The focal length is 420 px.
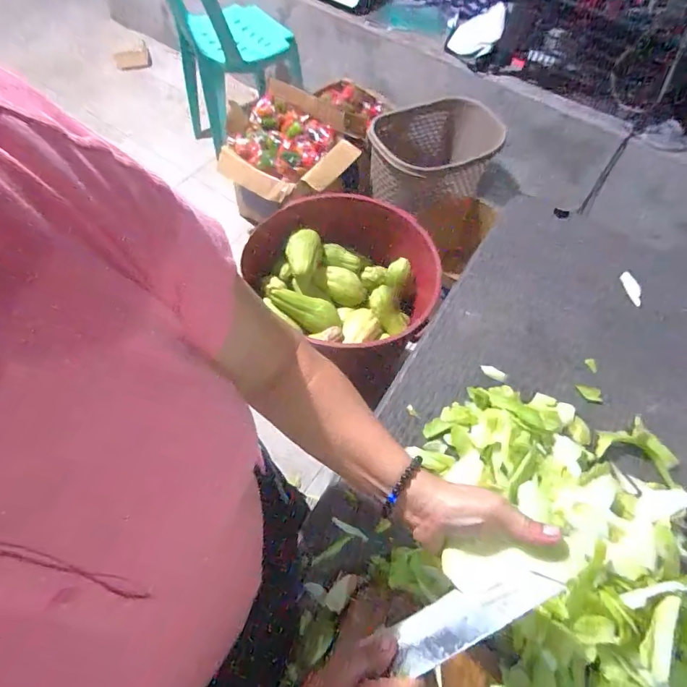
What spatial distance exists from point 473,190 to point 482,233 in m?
0.169

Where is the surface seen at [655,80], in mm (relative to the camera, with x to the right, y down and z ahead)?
(1065, -897, 1417)

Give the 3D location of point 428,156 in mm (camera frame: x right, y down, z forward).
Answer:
(329, -724, 1608)

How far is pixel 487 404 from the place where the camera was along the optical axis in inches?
23.29

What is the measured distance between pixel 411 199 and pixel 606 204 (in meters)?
0.836

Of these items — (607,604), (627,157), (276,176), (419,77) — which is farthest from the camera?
(419,77)

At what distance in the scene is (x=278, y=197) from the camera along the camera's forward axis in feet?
4.568

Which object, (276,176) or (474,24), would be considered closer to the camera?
(276,176)

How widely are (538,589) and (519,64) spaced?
1863 millimetres

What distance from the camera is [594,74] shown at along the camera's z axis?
4.908 ft

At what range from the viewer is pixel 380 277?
3.670ft

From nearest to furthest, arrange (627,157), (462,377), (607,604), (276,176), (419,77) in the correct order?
1. (607,604)
2. (462,377)
3. (276,176)
4. (627,157)
5. (419,77)

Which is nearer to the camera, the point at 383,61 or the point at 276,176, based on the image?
the point at 276,176

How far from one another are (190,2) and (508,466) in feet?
5.810

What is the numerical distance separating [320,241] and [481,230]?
2.594 feet

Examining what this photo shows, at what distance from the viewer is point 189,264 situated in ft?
0.780

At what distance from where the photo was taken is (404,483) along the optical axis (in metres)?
0.365

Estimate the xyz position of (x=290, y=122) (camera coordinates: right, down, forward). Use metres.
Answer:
(-0.193, -0.802, 1.507)

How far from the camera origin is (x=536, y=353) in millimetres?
668

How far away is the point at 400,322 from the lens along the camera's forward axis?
1.054 meters

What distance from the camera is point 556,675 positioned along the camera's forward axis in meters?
0.452

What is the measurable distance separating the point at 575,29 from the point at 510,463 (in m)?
1.700

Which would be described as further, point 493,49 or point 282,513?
point 493,49
